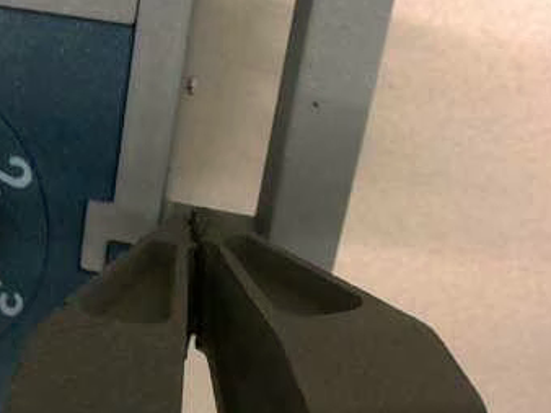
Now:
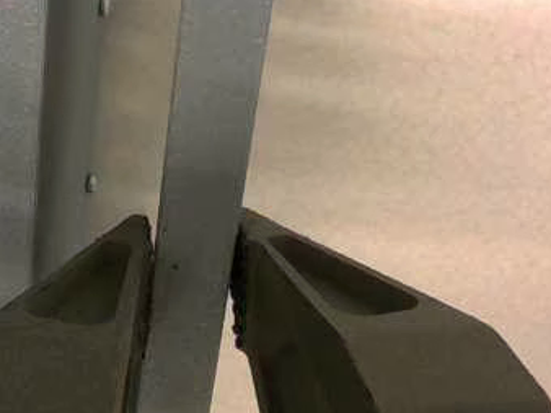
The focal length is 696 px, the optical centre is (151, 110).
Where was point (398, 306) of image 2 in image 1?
on the gripper
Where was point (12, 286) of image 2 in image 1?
[156, 119]
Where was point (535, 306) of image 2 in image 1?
out of view
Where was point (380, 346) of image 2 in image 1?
on the gripper
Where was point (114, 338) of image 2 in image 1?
on the gripper
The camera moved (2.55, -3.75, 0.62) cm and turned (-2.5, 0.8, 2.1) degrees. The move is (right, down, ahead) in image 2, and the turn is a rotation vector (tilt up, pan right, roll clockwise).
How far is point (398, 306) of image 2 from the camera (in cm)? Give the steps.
Match in image 1: it moves with the camera, so can't triangulate
Depth by eye ≈ 9.1 cm
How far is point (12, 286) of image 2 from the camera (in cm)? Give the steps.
Match in image 1: (156, 119)
Lens distortion: small
With the camera's turn undone = (156, 119) rotated by (2.5, -0.8, -2.1) degrees = (146, 89)
Shift in y = 89 − 286 = -197 px
Pixels from centre = 89 − 110 = -21 px
Depth = (focal length × move down − pixels from centre × move ahead) / shift = (696 × (-3.75) − (-21) × 0.62) / (-197) = (-2610 − (-13.02)) / (-197) = -2596.98 / (-197) = 13.2 cm
